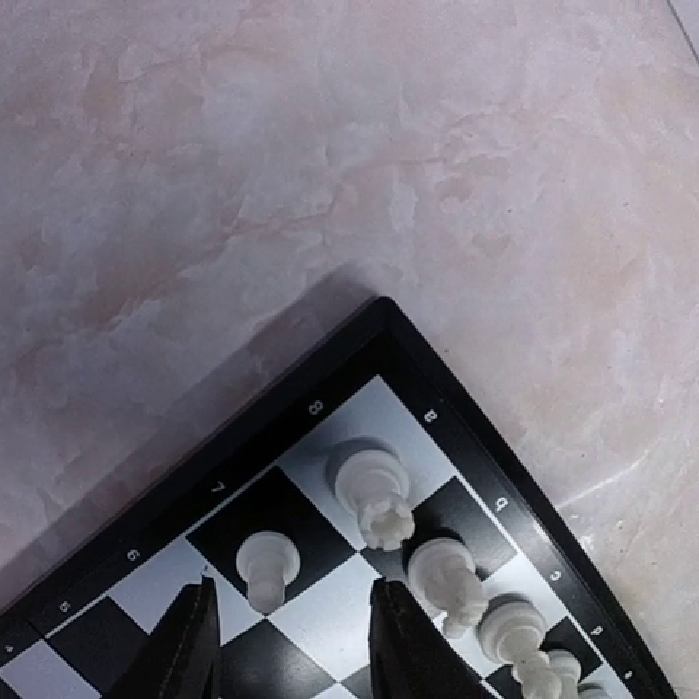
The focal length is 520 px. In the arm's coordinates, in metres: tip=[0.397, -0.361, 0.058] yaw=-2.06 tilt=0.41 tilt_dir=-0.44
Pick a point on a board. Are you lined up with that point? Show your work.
Board: pixel (374, 385)
Spot straight below the gripper: (295, 550)
Gap right in the picture ~ 0.019 m
Gap up in the picture ~ 0.041 m
Picture right, in the arm's axes = (cos(yaw), sin(yaw)) = (cos(-2.06), sin(-2.06)) = (-0.470, -0.883)
Picture up, in the arm's axes = (-sin(yaw), cos(yaw)) = (0.883, -0.470)
Move = gap right * picture right + gap up * picture up = 0.019 * (-0.470, -0.883) + 0.041 * (0.883, -0.470) = (0.027, -0.036) m
New position = tip + move = (0.397, -0.361) + (0.027, -0.036) = (0.424, -0.397) m
Distance to move = sqrt(0.027**2 + (-0.036)**2) = 0.045 m
Lined up (within 0.02 m)? 0.045 >= 0.02, so no
